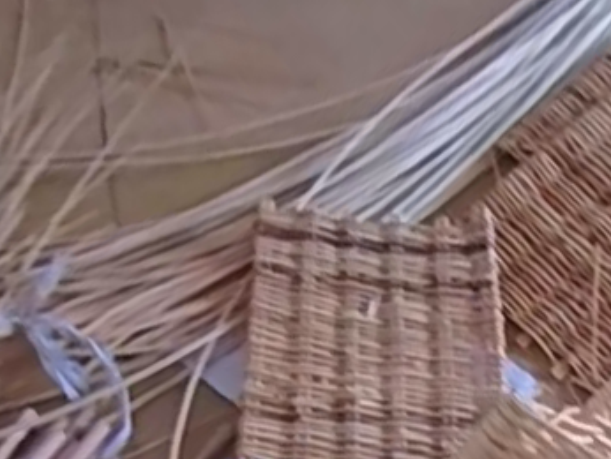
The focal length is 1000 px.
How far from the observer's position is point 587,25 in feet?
4.093

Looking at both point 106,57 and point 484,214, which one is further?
point 106,57

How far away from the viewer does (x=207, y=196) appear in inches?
44.29

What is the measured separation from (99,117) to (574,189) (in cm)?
57.1

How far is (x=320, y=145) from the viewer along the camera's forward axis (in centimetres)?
113.6

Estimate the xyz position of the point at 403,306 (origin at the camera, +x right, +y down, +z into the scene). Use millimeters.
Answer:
(99, 78, 1009)

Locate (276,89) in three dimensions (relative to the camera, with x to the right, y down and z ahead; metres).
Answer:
(-0.037, -0.178, 1.274)

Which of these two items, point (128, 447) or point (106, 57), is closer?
point (128, 447)

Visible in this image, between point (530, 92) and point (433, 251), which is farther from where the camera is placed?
point (530, 92)

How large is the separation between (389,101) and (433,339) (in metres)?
0.315

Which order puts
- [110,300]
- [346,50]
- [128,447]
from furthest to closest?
[346,50], [110,300], [128,447]

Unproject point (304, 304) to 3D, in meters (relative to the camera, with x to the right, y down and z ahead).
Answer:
(-0.001, 0.075, 0.999)

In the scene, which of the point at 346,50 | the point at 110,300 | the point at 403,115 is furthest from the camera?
the point at 346,50

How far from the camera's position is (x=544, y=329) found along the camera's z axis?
100.4 centimetres

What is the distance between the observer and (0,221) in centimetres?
105.1

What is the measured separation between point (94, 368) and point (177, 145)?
11.58 inches

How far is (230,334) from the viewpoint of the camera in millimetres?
1000

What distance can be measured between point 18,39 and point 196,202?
0.379m

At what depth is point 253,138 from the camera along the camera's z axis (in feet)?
3.796

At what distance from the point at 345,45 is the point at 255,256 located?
0.426m

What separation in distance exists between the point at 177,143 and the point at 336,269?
0.252m

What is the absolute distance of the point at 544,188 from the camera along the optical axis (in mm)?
1097

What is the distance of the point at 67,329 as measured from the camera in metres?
0.968
